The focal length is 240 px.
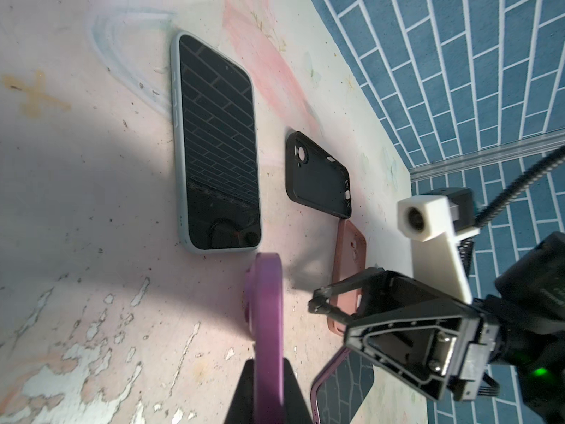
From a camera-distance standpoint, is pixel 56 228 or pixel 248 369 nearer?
pixel 248 369

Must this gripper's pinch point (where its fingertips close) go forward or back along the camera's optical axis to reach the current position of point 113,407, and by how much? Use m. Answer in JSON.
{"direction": "forward", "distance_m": 0.021}

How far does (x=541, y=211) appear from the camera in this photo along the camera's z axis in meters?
0.655

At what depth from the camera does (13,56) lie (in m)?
0.108

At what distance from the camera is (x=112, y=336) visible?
0.116 metres

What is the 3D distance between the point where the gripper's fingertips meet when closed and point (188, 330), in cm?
8.3

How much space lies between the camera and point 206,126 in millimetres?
176

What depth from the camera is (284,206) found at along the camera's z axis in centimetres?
25.6

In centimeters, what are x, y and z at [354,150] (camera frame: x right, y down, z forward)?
(12.6, -10.0, 44.3)

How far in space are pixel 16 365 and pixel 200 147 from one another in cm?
14.2

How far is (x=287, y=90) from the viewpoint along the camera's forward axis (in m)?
0.294

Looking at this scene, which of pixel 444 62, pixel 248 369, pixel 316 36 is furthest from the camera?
pixel 444 62

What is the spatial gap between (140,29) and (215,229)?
0.133 metres

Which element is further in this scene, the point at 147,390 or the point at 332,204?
the point at 332,204

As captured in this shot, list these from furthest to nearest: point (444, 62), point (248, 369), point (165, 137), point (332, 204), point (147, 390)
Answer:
point (444, 62) > point (332, 204) > point (165, 137) > point (147, 390) > point (248, 369)

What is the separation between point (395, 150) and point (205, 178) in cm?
65.2

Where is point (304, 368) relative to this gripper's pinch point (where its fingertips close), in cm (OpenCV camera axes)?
(3.1, 9.5, 15.0)

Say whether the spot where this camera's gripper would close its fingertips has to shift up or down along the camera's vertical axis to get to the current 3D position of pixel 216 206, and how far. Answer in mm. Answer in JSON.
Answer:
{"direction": "up", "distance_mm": 61}

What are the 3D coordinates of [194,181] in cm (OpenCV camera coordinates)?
(-6.2, -1.9, 16.1)

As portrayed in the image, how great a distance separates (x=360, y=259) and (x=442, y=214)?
219mm

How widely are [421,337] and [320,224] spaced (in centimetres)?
16.7

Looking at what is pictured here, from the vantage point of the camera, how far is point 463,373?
6.07 inches

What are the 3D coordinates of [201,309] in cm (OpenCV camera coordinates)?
(-5.7, 6.4, 15.9)

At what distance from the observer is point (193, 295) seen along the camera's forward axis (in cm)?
15.7

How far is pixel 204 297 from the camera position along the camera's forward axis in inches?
6.42

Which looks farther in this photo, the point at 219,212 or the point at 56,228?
the point at 219,212

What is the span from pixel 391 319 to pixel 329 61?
38.4 cm
